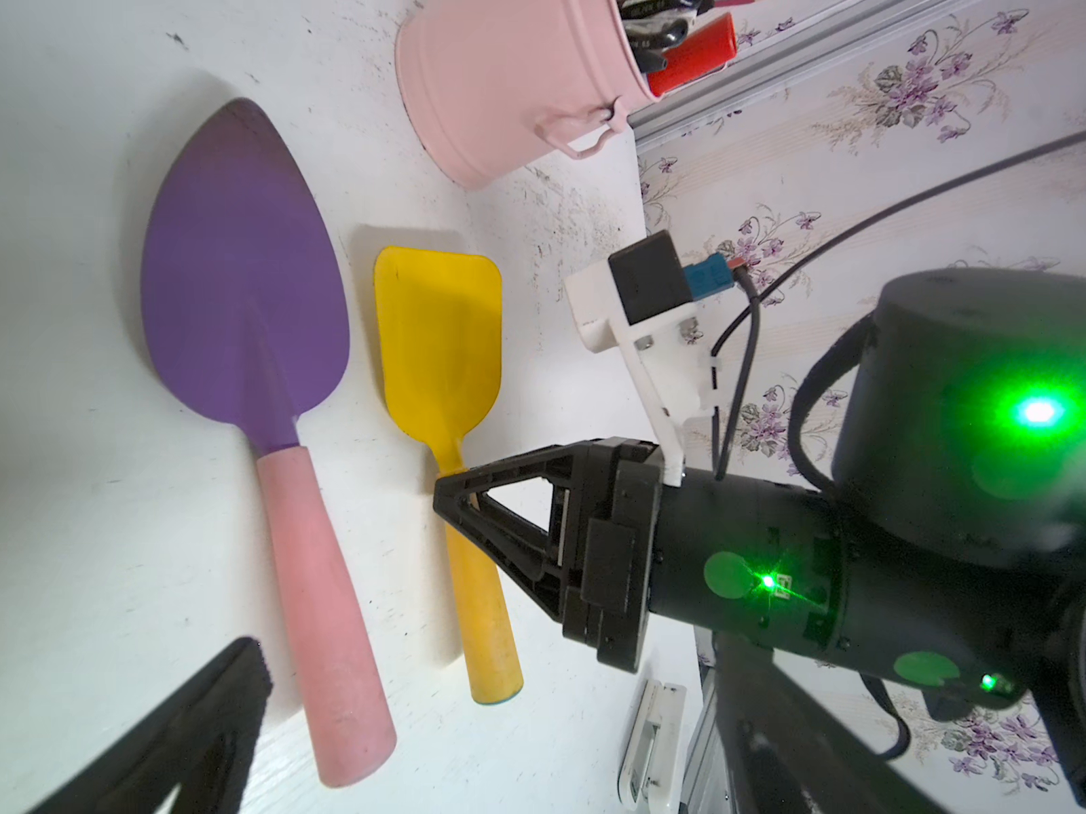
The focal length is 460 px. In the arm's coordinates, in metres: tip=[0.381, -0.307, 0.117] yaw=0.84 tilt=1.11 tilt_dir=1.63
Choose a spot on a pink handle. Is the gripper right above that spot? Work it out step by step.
Pink handle: at (324, 618)
Going straight down, the gripper lands at: (246, 602)
Error right in the picture: about 0.016 m
Error up in the picture: about -0.004 m
Picture right, in the arm's axes = (cos(yaw), sin(yaw)) = (cos(0.84), sin(0.84)) = (0.667, 0.745)
Picture up, in the arm's axes = (-sin(yaw), cos(yaw)) = (-0.745, 0.667)
Move = error right * picture right + error up * picture up = 0.016 * (0.667, 0.745) + (-0.004) * (-0.745, 0.667) = (0.014, 0.009) m
Goal = tip + move = (0.381, -0.307) + (0.014, 0.009) = (0.395, -0.298) m
Distance to move = sqrt(0.014^2 + 0.009^2) = 0.017 m
Lined up (within 0.02 m)? 0.017 < 0.02, so yes
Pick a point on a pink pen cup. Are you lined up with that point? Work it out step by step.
Pink pen cup: at (491, 93)
Going straight down, the gripper lands at: (246, 602)
Error right in the picture: about 0.069 m
Error up in the picture: about 0.219 m
Picture right, in the arm's axes = (cos(yaw), sin(yaw)) = (cos(0.84), sin(0.84)) = (0.667, 0.745)
Picture up, in the arm's axes = (-sin(yaw), cos(yaw)) = (-0.745, 0.667)
Move = error right * picture right + error up * picture up = 0.069 * (0.667, 0.745) + 0.219 * (-0.745, 0.667) = (-0.117, 0.197) m
Goal = tip + move = (0.381, -0.307) + (-0.117, 0.197) = (0.264, -0.110) m
Distance to move = sqrt((-0.117)^2 + 0.197^2) = 0.229 m
Lined up (within 0.02 m)? 0.229 >= 0.02, so no
